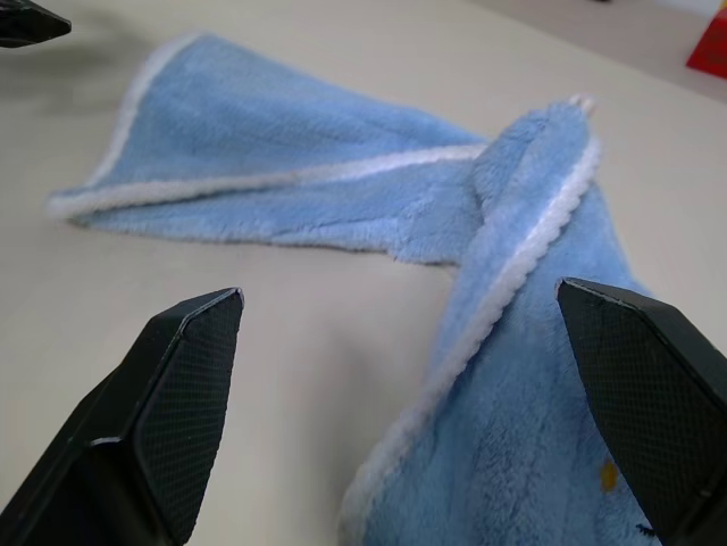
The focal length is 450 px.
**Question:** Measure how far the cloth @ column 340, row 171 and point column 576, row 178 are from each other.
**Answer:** Close to 0.109 meters.

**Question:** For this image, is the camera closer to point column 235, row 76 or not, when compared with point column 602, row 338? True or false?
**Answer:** false

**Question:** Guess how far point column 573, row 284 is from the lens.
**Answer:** 0.096 meters from the camera.

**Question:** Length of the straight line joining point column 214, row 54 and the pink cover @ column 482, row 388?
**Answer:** I can't answer that: there isn't a pink cover in the photo.

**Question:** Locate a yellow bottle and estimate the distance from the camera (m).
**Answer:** I can't find the yellow bottle in this picture.

